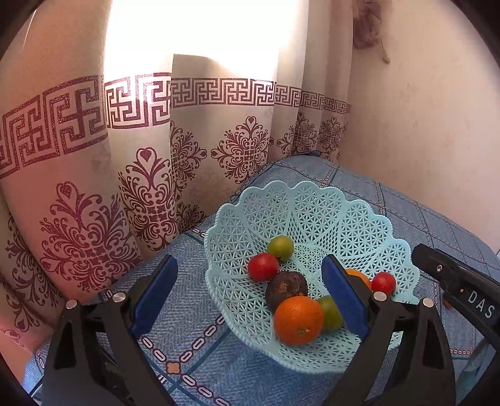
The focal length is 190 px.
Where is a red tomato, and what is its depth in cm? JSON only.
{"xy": [262, 265], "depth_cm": 17.0}
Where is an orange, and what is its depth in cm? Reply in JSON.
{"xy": [297, 320], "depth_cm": 10.9}
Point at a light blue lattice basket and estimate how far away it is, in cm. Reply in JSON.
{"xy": [323, 224], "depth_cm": 23.8}
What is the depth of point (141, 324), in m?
0.061
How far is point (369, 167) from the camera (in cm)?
93.3
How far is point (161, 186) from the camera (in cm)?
18.4
